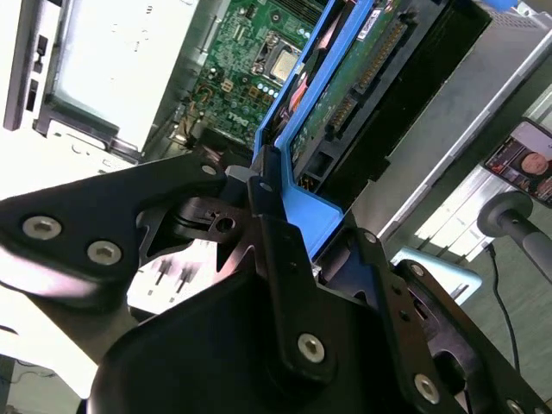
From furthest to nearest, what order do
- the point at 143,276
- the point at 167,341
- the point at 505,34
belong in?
the point at 143,276
the point at 505,34
the point at 167,341

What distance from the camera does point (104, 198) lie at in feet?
0.262

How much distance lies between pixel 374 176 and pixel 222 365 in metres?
0.100

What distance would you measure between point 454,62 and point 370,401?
111 millimetres

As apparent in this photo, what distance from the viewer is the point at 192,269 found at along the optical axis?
559 mm

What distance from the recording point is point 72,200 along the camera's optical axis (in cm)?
7.5

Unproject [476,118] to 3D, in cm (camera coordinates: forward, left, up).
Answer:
(27.7, -16.5, 7.1)

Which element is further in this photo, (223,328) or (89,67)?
(89,67)

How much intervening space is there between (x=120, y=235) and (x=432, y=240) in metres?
0.556

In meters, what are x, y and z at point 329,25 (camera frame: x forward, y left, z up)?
(0.199, -0.032, 0.106)

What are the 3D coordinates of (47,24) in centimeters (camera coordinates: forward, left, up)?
(23.4, 15.8, 12.5)

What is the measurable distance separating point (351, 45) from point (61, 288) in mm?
136

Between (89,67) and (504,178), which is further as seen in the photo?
(504,178)

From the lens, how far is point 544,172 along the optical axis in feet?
1.566

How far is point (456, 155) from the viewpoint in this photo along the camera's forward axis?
0.290m

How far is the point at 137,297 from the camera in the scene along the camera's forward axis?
599mm

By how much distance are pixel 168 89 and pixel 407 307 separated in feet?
0.860

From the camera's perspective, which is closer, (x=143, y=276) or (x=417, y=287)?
(x=417, y=287)

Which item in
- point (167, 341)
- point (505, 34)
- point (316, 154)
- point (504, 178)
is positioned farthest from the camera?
point (504, 178)

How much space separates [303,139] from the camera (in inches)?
6.06

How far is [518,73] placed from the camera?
10.18 inches

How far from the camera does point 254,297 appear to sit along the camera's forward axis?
7.8cm

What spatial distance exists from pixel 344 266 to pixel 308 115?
74 millimetres
